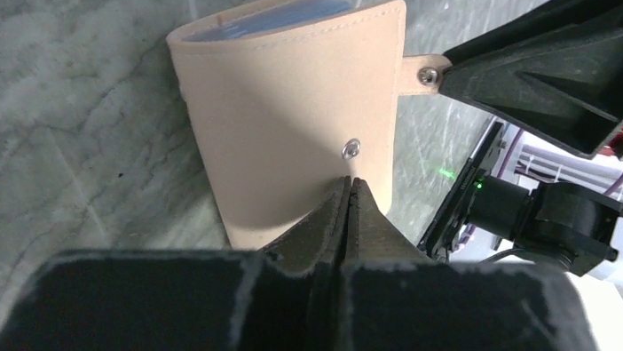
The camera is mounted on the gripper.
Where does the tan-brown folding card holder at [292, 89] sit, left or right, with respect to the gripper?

left

